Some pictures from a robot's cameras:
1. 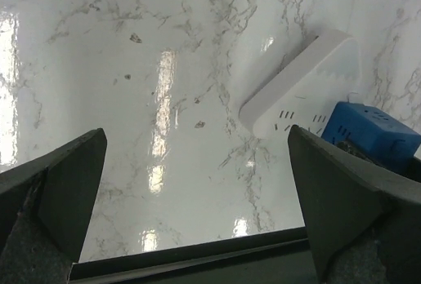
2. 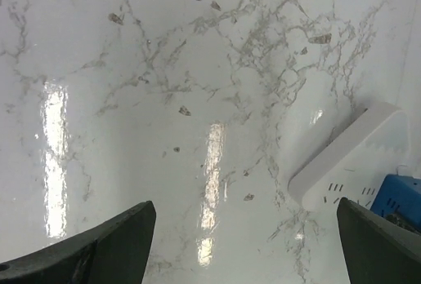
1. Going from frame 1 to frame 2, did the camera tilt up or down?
up
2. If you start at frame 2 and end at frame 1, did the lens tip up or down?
down
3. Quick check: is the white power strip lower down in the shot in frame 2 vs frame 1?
yes
